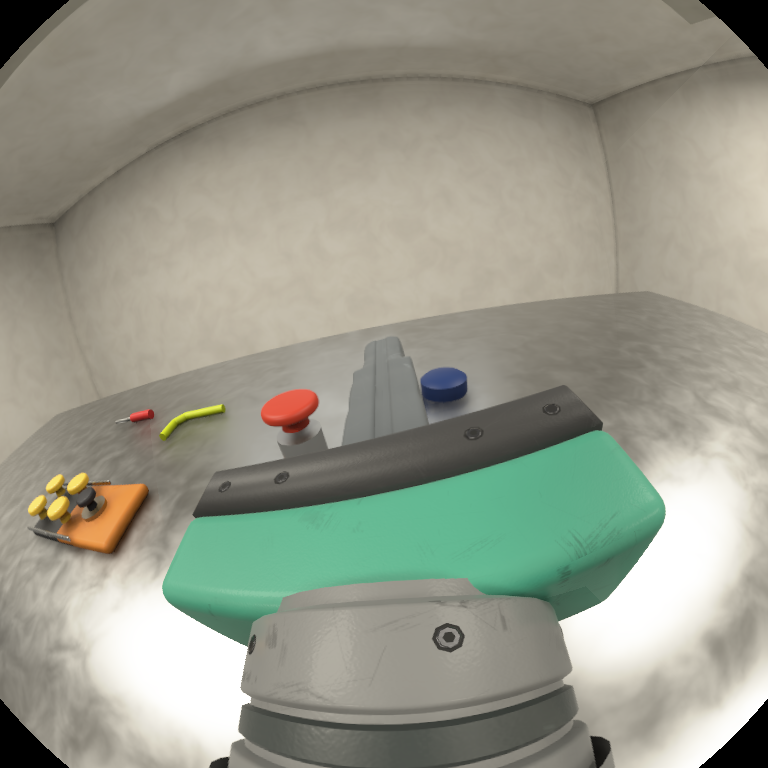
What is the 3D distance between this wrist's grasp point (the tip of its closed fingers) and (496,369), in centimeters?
33.3

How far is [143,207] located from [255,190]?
1.528m

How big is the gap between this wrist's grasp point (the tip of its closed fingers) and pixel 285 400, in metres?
0.082

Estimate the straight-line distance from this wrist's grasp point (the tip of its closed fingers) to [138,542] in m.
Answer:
0.339

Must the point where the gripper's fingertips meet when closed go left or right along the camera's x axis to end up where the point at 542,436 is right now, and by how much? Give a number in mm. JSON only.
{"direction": "right", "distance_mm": 33}

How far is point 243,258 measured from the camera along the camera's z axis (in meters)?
2.791

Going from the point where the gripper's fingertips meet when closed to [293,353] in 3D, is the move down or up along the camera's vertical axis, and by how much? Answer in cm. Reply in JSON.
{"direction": "up", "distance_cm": 6.3}

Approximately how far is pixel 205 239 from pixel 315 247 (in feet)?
4.226

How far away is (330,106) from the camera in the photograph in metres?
2.182

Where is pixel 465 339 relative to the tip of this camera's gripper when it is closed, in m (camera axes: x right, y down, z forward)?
(0.173, -0.078, 0.437)

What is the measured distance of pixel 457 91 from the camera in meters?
2.172

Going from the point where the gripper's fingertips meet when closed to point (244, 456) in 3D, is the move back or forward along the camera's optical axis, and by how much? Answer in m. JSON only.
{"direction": "forward", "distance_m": 0.173}

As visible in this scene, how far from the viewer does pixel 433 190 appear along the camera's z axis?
2.704 metres

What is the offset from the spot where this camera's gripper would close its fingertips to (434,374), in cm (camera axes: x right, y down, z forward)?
(7.1, 0.3, 24.0)

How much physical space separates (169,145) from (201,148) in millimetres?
502

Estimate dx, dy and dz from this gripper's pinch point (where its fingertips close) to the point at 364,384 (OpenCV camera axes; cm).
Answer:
(-1.0, 1.7, -5.4)

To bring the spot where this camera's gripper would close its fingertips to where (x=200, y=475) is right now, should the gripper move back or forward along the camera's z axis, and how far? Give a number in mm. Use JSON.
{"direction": "forward", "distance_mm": 144}

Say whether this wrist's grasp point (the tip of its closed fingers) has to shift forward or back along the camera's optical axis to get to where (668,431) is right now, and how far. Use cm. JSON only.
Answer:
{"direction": "forward", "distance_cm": 4.9}

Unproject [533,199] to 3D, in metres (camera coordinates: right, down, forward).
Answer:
(1.783, -2.200, 2.786)

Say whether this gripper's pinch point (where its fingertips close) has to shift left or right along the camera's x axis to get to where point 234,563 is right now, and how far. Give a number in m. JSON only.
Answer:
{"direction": "left", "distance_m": 0.033}
